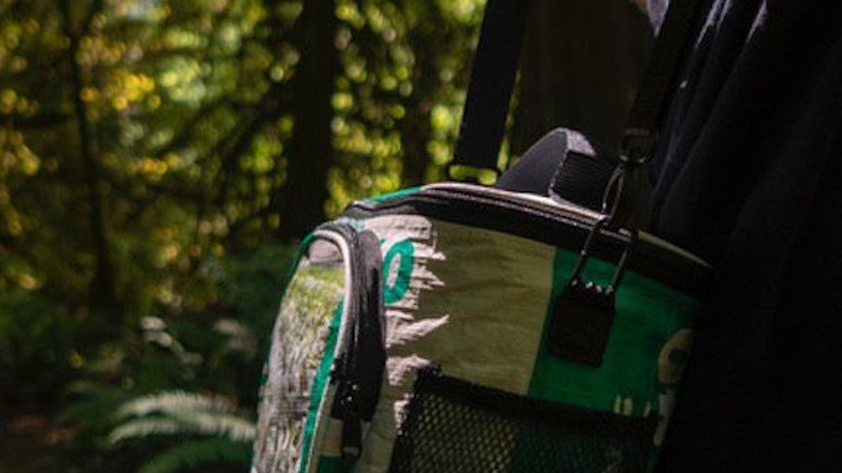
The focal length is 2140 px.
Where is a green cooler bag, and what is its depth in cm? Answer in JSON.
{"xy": [479, 393], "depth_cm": 113.6}
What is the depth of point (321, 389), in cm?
115.7
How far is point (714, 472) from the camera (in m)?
1.16
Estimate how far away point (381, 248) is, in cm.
116.1
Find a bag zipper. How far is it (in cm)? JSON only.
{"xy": [543, 227], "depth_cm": 113.5}
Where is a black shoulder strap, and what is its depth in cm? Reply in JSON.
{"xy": [495, 66], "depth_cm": 131.6}
